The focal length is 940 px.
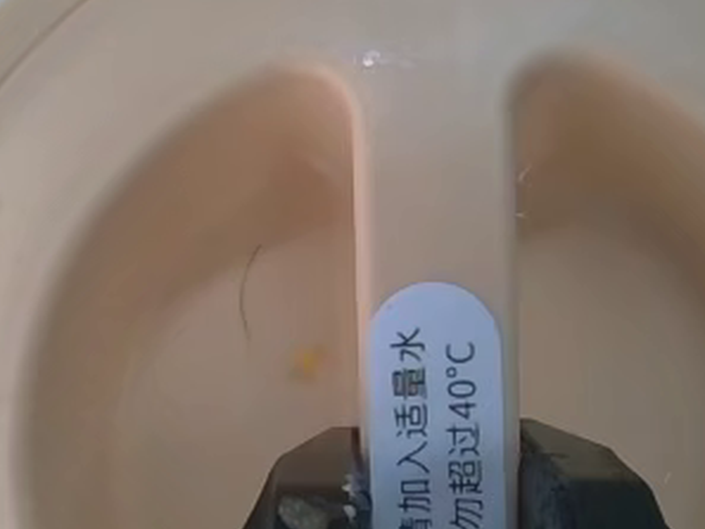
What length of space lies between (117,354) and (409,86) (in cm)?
4.6

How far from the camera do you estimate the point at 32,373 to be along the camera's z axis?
10.3cm

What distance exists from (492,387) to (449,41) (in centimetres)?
3.9

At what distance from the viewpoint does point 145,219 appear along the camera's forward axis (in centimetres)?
10.9

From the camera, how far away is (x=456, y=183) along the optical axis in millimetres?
99

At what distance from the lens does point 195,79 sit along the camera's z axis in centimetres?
10.6

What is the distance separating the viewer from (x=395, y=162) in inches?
3.95

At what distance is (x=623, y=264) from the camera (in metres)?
0.120

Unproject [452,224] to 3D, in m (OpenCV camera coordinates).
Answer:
(0.010, -0.004, 0.097)

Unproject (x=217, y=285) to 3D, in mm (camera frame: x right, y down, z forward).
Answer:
(-17, 3, 118)

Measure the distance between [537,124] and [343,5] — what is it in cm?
2.7

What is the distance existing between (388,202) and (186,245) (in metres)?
0.028

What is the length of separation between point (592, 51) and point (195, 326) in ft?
0.186

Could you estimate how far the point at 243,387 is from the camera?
0.384 feet

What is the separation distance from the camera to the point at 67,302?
105mm

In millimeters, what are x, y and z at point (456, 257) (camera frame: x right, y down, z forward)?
(10, -1, 95)

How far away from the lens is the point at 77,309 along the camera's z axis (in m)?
0.106
